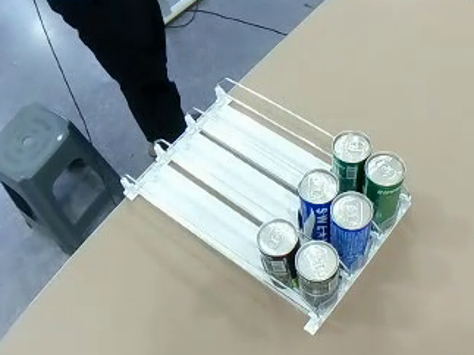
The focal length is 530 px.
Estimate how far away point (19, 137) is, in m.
1.51
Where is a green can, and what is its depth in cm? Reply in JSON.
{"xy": [383, 169], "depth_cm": 65.4}
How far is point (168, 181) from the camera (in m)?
0.83
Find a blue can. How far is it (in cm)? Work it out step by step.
Pixel: (351, 211)
Opposite edges: (330, 232), (369, 232)
Size in pixels = 369 - 330 = 39 px
True size ≈ 4.7 cm
Distance = focal length · true size / size in pixels = 530 · 4.7 / 39 = 63.9 cm
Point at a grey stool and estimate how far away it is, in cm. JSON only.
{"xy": [38, 145], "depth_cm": 148.8}
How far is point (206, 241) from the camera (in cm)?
77.2
